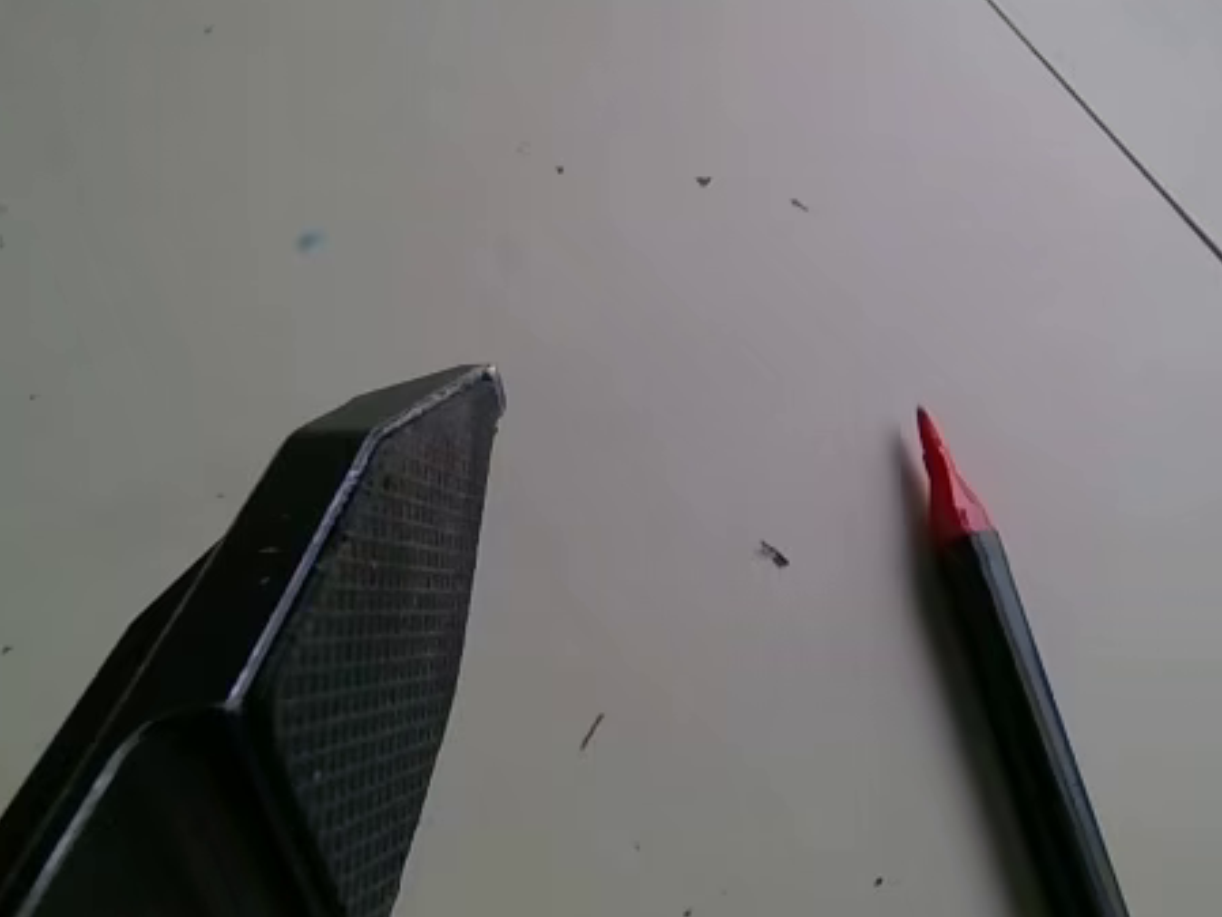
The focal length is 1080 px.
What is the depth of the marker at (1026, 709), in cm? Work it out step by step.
Real size: about 1.1 cm
Edges: (988, 722), (1055, 700)
Size in pixels = sqrt((1055 - 988)^2 + (722 - 700)^2) = 71 px
Depth = focal length * real size / size in pixels = 1080 * 1.1 / 71 = 16.7 cm
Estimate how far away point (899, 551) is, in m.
0.19
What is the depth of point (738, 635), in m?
0.17
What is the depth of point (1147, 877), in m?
0.16
